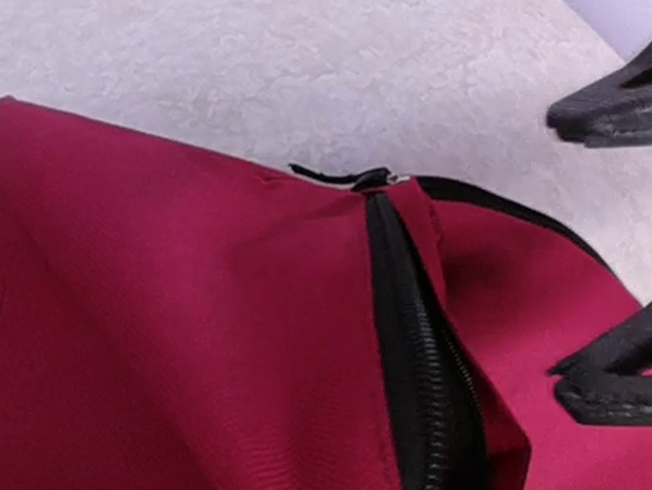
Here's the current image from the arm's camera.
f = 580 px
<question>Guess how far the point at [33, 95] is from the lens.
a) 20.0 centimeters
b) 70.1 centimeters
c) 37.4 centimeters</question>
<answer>c</answer>
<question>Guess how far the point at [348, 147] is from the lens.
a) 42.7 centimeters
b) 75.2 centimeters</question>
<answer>a</answer>
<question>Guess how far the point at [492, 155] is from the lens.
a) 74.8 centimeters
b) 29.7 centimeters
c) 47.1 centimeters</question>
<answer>c</answer>
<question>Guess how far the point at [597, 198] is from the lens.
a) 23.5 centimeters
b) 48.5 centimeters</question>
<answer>b</answer>
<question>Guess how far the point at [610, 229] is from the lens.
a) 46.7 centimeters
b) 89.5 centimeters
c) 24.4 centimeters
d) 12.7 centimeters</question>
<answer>a</answer>
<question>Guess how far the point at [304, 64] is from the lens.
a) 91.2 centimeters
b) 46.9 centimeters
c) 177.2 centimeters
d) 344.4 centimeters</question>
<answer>b</answer>
